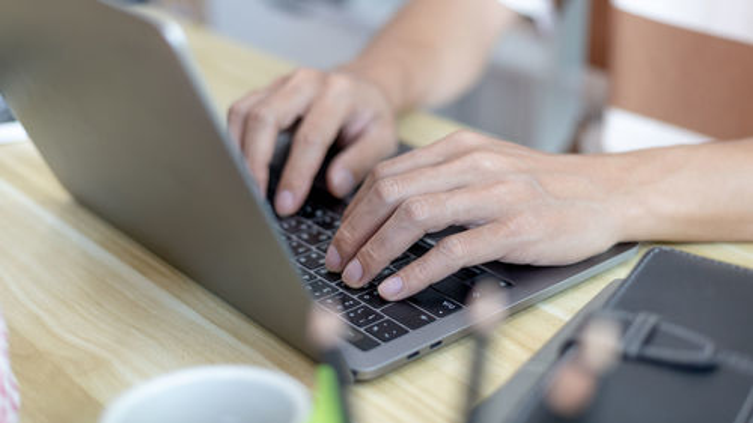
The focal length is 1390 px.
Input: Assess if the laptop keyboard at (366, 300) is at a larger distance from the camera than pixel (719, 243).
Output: no
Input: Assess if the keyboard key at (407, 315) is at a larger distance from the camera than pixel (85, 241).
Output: no
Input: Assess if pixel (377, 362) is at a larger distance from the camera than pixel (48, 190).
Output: no
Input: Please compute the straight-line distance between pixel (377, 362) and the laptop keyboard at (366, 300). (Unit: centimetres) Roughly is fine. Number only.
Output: 6
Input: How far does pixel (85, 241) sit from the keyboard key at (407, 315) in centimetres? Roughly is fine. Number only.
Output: 22
